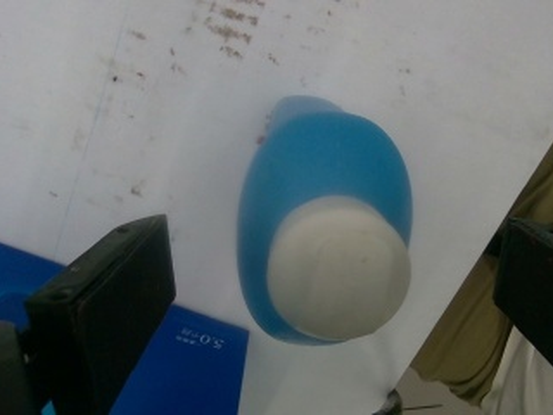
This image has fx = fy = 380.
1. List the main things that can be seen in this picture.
Blue bottle with white cap, white surface, dark blue item with printing, black gripper jaws, khaki fabric
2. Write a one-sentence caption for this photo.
A gripper hovers over a blue bottle with a white cap on a scuffed white surface.
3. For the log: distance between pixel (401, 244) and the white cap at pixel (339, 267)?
About 1.5 centimeters
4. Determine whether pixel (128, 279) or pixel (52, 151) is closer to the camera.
Pixel (128, 279)
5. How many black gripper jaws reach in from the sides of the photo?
Two
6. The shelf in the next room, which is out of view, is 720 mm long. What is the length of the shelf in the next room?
720 mm
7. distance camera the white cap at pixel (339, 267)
About 7.5 centimeters
